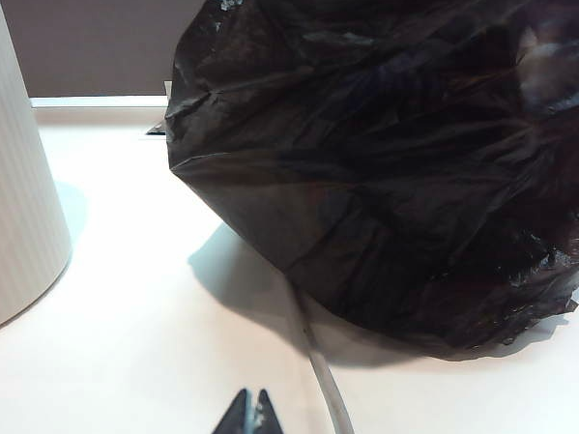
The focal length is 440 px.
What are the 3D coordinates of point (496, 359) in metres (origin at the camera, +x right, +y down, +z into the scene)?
(0.125, 0.086, 0.266)

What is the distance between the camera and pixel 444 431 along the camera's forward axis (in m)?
0.229

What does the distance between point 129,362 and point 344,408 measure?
0.141 m

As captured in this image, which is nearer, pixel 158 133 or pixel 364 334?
pixel 364 334

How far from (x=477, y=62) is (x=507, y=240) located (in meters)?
0.109

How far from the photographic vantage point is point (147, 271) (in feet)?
1.209

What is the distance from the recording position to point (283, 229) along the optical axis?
0.912 ft

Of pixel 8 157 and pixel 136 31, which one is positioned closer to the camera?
pixel 8 157

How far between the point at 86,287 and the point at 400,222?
0.839 feet

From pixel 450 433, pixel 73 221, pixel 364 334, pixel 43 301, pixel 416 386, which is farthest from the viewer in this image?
pixel 73 221

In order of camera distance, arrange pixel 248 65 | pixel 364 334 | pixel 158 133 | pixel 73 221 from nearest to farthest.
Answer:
pixel 248 65
pixel 364 334
pixel 73 221
pixel 158 133

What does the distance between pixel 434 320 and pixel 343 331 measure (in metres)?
0.059

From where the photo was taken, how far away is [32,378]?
0.917ft

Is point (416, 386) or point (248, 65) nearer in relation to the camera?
point (248, 65)

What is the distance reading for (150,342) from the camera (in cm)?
29.8

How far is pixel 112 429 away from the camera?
24.4 cm

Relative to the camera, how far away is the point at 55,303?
1.117 ft

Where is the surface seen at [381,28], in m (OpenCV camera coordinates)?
(0.033, -0.068, 0.159)

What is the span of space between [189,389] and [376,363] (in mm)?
114

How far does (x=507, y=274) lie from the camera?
0.832 feet

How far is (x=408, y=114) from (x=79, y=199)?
411mm

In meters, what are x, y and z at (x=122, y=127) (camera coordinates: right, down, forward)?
(-0.266, -0.143, 0.704)

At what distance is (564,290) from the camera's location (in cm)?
26.5
